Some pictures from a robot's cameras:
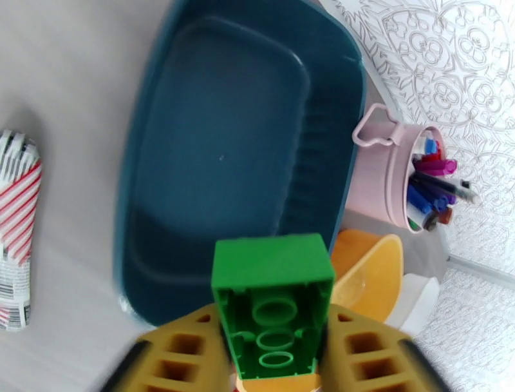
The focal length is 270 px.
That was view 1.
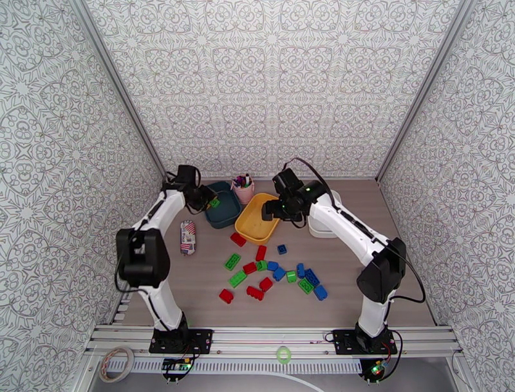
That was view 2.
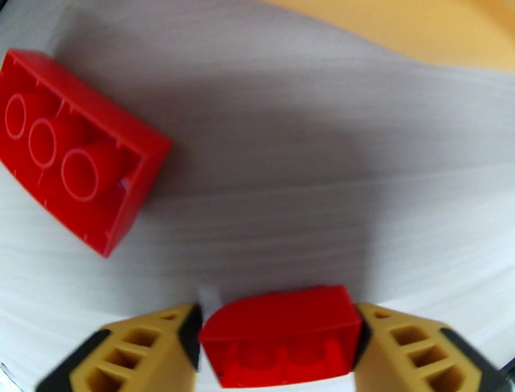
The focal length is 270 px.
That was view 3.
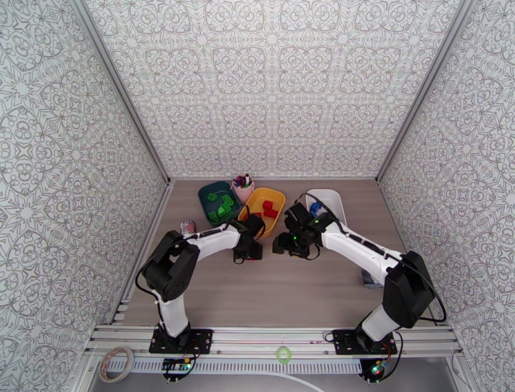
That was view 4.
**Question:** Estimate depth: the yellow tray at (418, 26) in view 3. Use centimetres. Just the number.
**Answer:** 6

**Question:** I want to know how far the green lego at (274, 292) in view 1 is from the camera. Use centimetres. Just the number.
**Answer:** 7

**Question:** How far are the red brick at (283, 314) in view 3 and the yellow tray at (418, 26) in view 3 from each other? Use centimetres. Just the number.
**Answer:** 10

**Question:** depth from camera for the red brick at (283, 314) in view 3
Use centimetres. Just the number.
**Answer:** 8

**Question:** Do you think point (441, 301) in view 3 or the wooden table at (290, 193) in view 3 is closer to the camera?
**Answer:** wooden table at (290, 193) in view 3

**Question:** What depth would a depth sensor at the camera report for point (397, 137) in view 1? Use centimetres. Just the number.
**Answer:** 18

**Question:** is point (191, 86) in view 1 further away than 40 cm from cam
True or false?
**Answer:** false

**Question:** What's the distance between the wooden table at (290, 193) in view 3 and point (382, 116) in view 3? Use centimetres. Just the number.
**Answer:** 4

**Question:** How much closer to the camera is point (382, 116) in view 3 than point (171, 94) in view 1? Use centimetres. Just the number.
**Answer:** 11

